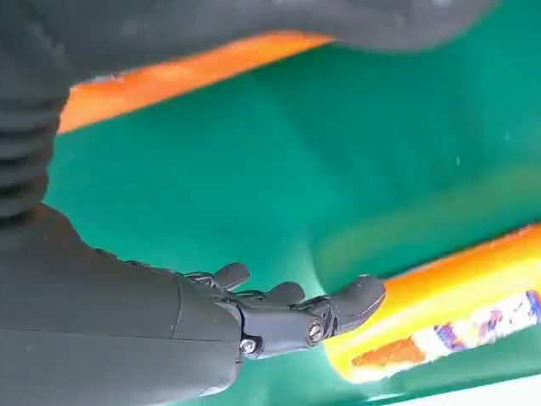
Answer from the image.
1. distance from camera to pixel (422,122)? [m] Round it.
approximately 0.22 meters
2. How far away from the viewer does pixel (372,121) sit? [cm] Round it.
approximately 22 centimeters
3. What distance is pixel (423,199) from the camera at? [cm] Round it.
approximately 26 centimeters
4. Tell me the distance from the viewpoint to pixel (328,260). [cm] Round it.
approximately 31 centimeters
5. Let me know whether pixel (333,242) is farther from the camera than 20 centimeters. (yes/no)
yes
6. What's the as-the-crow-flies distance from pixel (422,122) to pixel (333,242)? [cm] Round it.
approximately 12 centimeters
